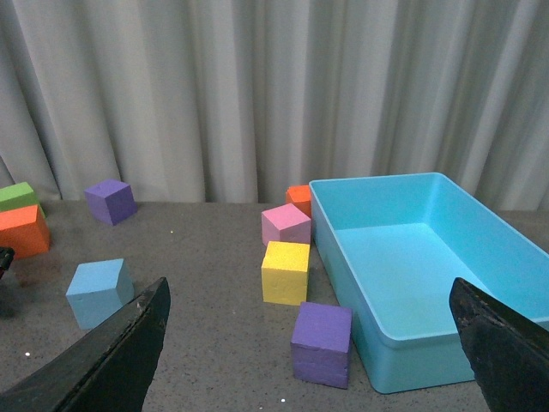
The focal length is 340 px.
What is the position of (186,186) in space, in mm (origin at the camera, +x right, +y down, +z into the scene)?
(-183, -49, 707)

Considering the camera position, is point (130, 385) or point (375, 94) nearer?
point (130, 385)

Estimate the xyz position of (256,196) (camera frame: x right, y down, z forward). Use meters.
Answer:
(-0.040, -0.028, 0.732)

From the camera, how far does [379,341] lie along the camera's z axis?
1.038 feet

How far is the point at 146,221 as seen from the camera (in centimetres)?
66.0

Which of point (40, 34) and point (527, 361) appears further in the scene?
point (40, 34)

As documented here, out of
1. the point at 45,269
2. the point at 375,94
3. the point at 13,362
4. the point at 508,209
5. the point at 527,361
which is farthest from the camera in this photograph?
the point at 508,209

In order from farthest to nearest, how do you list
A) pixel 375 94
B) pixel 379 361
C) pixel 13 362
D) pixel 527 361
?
pixel 375 94 > pixel 13 362 > pixel 379 361 > pixel 527 361

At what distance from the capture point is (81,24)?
0.563 meters

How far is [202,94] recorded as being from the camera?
640mm

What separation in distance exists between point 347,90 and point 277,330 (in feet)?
1.514

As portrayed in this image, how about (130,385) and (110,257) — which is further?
(110,257)

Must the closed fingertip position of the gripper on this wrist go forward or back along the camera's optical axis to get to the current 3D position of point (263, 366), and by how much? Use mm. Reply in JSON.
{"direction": "forward", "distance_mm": 284}

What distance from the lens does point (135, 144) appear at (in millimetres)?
682

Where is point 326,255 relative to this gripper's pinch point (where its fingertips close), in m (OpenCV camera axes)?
(0.068, 0.044, 0.403)

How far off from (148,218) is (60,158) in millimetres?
226

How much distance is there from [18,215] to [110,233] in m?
0.142

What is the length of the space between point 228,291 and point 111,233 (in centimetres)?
27.9

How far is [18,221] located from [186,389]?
40.6 centimetres

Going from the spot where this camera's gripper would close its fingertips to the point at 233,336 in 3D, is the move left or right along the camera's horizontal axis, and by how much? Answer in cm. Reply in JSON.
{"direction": "left", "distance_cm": 5.8}

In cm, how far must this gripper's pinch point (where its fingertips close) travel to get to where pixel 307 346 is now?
26.4

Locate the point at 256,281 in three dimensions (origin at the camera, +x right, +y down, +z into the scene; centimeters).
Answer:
(-2.8, 10.5, 50.7)

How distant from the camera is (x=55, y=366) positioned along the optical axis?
6.5cm

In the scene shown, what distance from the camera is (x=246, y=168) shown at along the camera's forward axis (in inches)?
26.85

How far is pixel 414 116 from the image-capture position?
66.6cm

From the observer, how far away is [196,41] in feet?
1.956

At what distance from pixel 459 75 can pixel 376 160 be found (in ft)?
0.669
